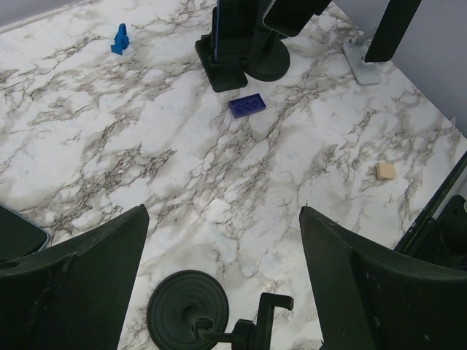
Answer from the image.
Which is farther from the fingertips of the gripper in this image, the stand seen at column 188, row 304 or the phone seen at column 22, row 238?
The phone
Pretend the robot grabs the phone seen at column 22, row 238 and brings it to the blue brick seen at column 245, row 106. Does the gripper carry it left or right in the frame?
Right
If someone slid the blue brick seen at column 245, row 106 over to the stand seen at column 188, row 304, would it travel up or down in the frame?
Down
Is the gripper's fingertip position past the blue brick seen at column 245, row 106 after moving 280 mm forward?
No
